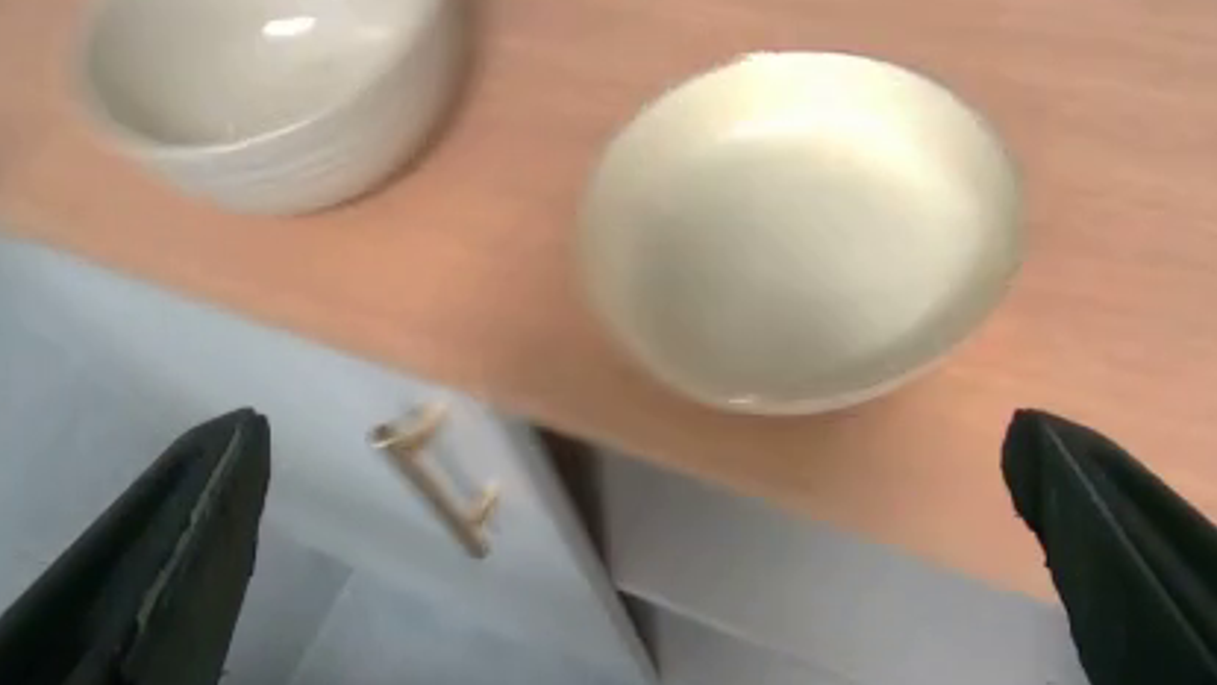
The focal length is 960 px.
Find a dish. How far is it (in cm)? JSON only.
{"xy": [806, 230], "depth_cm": 30.4}
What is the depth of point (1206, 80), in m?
0.30
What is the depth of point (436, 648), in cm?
108.8
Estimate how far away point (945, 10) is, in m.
0.34
